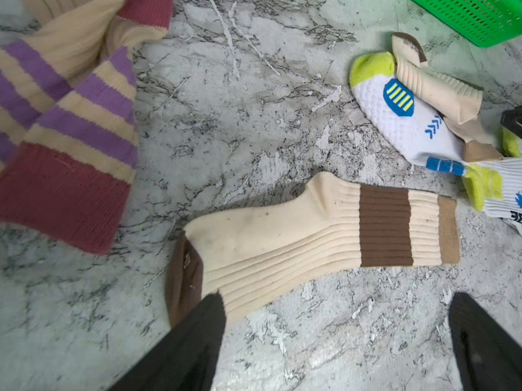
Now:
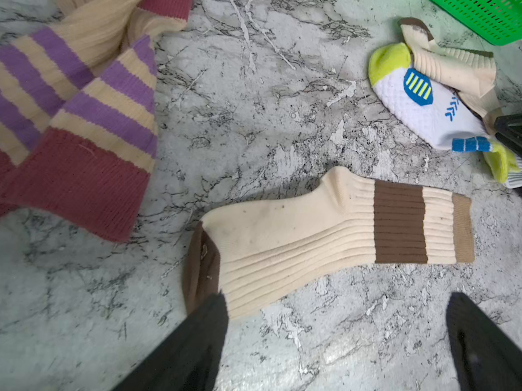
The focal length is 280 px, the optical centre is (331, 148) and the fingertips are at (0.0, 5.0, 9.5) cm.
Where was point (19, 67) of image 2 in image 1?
out of view
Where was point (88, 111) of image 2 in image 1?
[64, 124]
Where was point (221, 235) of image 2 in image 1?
[204, 244]
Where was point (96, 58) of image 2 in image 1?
[72, 69]
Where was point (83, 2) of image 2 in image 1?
[60, 12]
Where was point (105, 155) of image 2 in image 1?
[82, 168]
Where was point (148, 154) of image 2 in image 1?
[128, 165]
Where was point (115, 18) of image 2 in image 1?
[91, 28]
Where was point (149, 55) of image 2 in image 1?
[127, 65]
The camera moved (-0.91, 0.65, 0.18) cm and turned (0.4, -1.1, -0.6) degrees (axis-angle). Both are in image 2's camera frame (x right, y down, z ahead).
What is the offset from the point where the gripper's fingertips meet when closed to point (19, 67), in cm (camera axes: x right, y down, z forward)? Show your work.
Same point in image 1: out of view, so can't triangulate
Depth ≈ 15.6 cm
Right of the camera ≈ -17.5 cm
Down from the camera ≈ -4.3 cm
Offset = (right, down, depth) - fingertips = (-17.5, -4.3, 15.6) - (0.0, 5.0, 9.5) = (-17.5, -9.3, 6.1) cm
Between the fingers? no
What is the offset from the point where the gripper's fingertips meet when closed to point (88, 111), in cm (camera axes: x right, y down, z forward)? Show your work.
Same point in image 1: (64, 124)
Lens distortion: small
Without the rotation = (64, 124) rotated by (-0.4, 1.1, 0.6) degrees = (74, 124)
Parallax in x = 74 - 88 = -14 px
Pixels from centre = 74 - 331 = -257 px
Depth = (focal length * move right - pixels from centre * move ahead) / parallax = (280 * (-0.91) - (-257) * 0.18) / (-14) = (-254.8 - (-46.26)) / (-14) = -208.54 / (-14) = 14.9 cm
Right of the camera = (x - centre x) * depth / focal length = (88 - 331) * 14.9 / 280 = -12.9 cm
Down from the camera = (y - centre y) * depth / focal length = (111 - 148) * 14.9 / 280 = -2.0 cm
Offset = (right, down, depth) - fingertips = (-12.9, -2.0, 14.9) - (0.0, 5.0, 9.5) = (-12.9, -7.0, 5.4) cm
Between the fingers? no
